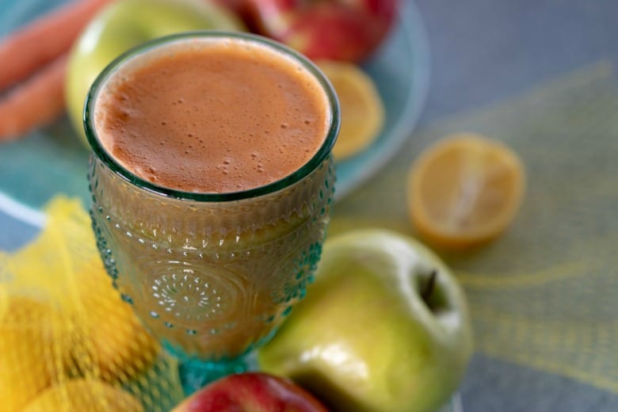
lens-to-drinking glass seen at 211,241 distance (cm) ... 37.1
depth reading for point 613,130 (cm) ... 63.6
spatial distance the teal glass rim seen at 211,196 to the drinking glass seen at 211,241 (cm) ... 2.2
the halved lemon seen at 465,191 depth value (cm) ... 57.4
